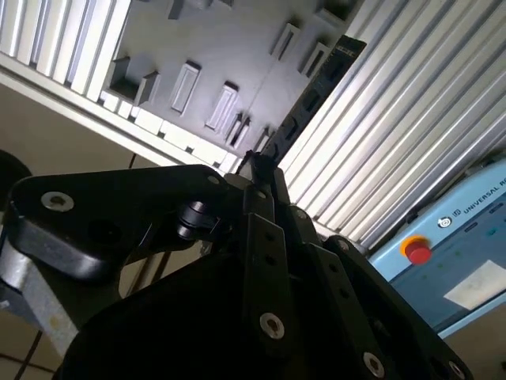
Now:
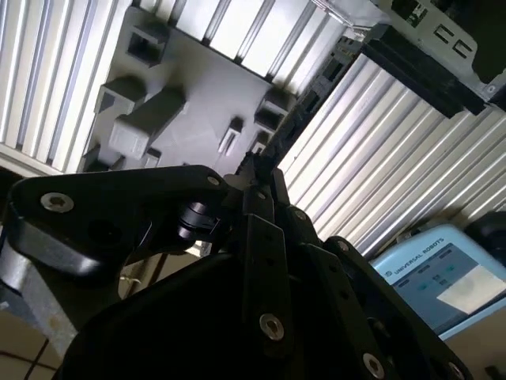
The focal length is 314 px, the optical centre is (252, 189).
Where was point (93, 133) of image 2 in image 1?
[122, 43]
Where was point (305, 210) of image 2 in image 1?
[359, 141]
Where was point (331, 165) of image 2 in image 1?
[394, 84]
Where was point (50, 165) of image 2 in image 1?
[68, 87]
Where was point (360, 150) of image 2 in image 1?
[428, 64]
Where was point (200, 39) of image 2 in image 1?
out of view
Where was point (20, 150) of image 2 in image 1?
[34, 68]
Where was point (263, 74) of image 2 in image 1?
out of view
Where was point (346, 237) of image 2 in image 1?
[403, 175]
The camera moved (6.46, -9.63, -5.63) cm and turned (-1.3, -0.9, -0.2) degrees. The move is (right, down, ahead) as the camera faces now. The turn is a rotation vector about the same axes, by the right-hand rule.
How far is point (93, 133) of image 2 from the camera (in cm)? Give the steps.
Match in image 1: (122, 43)
Lens distortion: small
With the camera's turn undone = (122, 43) rotated by (1.3, 0.9, 0.2) degrees = (127, 35)
Disparity in y = 35 - 133 = -98 px
Pixels from centre = 35 - 189 = -154 px
Depth = (focal length * move down - pixels from centre * move ahead) / disparity = (314 * (-9.63) - (-154) * (-5.63)) / (-98) = (-3023.82 - 867.02) / (-98) = -3890.84 / (-98) = 39.7 cm
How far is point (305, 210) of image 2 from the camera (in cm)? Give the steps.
Match in image 1: (359, 141)
Lens distortion: small
With the camera's turn undone = (359, 141) rotated by (1.3, 0.9, 0.2) degrees = (365, 134)
Disparity in y = 134 - 210 = -76 px
Pixels from centre = 134 - 189 = -55 px
Depth = (focal length * move down - pixels from centre * move ahead) / disparity = (314 * (-9.63) - (-55) * (-5.63)) / (-76) = (-3023.82 - 309.65) / (-76) = -3333.47 / (-76) = 43.9 cm
